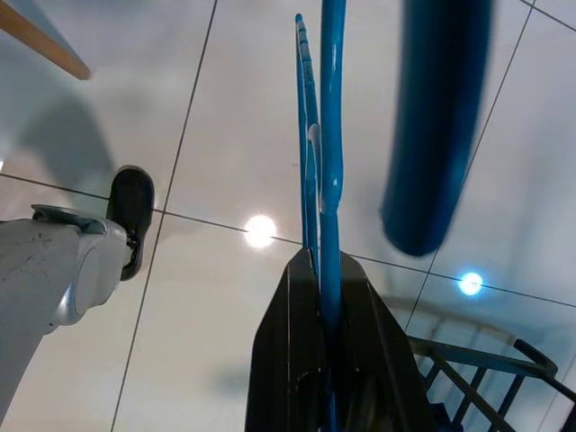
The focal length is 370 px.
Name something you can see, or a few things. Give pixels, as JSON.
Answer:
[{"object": "blue hanger", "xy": [330, 135]}]

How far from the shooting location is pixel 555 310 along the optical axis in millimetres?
899

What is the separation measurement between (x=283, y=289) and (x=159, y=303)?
66.1cm

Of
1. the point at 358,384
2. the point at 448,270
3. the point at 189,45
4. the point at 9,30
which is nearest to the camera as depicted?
the point at 358,384

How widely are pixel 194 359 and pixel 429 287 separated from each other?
0.515 m

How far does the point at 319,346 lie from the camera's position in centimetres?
6.7

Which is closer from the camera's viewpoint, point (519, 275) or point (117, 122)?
point (117, 122)

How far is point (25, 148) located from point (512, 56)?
2.843 ft

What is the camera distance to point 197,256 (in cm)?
67.2

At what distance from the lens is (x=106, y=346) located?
26.41 inches

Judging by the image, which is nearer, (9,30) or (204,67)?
(9,30)

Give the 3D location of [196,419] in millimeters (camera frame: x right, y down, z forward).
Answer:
(-193, 433, 748)

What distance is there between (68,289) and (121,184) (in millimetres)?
328

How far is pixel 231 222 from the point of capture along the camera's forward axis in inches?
26.42

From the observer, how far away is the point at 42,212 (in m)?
0.349

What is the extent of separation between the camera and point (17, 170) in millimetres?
580

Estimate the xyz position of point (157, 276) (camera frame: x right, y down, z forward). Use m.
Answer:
(-0.242, 0.121, 0.666)

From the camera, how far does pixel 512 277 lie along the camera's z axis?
0.850 m
